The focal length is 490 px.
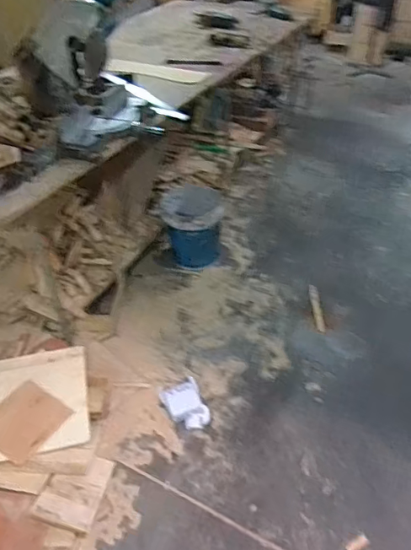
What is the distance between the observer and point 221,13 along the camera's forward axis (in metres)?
2.62

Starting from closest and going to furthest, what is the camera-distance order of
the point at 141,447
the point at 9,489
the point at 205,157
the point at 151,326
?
the point at 9,489 → the point at 141,447 → the point at 151,326 → the point at 205,157

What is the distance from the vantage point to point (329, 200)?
2512mm

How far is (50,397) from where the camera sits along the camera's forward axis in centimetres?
167.8

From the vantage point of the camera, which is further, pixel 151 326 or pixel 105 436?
pixel 151 326

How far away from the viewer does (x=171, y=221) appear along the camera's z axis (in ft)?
7.01

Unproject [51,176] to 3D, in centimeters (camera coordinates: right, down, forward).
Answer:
(-47.1, -30.2, 149.1)

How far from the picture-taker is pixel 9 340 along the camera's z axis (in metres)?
1.95

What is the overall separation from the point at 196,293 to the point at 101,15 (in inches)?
44.18

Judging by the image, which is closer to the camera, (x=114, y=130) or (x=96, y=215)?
(x=114, y=130)

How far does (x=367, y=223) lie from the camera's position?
2377mm

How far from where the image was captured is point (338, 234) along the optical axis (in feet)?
7.69

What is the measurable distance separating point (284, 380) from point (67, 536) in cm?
85.3

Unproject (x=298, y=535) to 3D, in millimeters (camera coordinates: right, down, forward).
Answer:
(262, 730, 1389)

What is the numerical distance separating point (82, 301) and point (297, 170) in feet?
4.82

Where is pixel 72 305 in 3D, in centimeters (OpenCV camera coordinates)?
(-50.8, 11.6, 186.8)

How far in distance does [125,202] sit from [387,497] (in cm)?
144.7

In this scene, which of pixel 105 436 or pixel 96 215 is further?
pixel 96 215

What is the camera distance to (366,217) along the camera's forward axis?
7.913ft

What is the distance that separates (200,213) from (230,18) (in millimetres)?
1161

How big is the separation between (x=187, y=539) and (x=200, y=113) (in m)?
1.55

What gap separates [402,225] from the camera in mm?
2361

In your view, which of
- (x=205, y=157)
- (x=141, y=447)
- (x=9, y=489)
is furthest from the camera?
(x=205, y=157)
